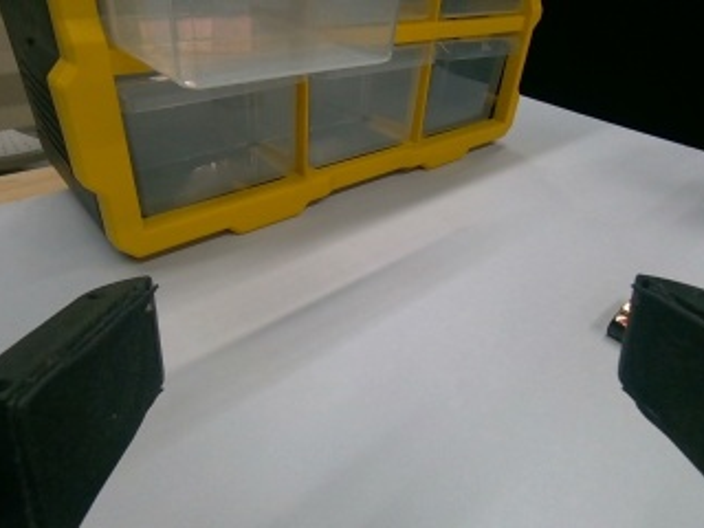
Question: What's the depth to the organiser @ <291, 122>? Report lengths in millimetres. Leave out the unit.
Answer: 318

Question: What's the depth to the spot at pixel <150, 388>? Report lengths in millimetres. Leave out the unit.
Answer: 85

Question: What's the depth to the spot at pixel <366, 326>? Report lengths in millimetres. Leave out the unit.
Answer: 256

